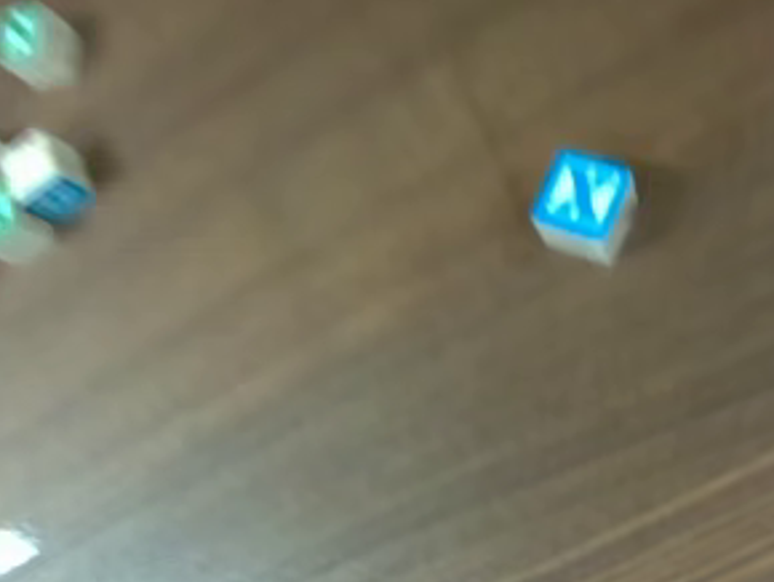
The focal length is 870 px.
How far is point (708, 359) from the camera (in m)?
0.33
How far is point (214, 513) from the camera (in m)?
0.40
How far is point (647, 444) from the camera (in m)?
0.33
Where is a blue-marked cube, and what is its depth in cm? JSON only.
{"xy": [585, 204], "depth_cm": 32.6}
